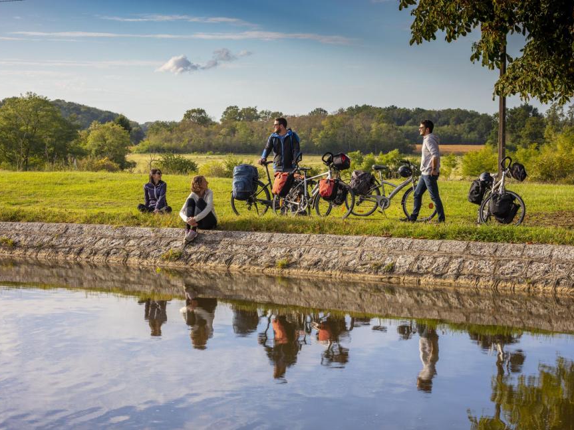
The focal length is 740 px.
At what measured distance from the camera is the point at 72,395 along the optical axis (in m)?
5.37

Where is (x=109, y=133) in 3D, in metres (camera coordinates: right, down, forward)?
(-16.72, -7.70, 69.88)

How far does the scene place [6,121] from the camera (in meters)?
55.6

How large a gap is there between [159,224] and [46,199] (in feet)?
29.0

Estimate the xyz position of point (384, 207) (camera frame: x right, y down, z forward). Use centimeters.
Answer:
(185, -14, 1403)

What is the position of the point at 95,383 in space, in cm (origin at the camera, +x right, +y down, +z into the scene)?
(-145, 128, 563)

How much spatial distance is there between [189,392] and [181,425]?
68 centimetres

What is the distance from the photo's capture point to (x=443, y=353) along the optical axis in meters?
6.52

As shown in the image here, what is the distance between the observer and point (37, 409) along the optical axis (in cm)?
504

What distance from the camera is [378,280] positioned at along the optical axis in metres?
10.7

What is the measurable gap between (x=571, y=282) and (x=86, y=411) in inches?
274

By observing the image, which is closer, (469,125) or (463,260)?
(463,260)

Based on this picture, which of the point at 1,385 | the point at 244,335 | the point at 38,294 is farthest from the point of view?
the point at 38,294

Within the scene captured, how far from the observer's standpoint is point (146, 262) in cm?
1251

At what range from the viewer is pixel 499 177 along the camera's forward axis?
13.8m

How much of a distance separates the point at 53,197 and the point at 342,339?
15.8 meters

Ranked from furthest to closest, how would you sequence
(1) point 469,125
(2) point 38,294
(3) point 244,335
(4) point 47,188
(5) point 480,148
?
(1) point 469,125 > (5) point 480,148 > (4) point 47,188 > (2) point 38,294 > (3) point 244,335

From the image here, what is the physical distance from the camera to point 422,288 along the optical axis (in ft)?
33.5

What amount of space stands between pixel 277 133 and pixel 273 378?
8.91 metres

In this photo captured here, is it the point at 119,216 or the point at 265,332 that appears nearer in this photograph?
the point at 265,332

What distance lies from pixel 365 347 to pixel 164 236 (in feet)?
21.7

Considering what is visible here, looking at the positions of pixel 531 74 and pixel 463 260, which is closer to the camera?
pixel 463 260

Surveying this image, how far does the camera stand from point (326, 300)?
929 centimetres
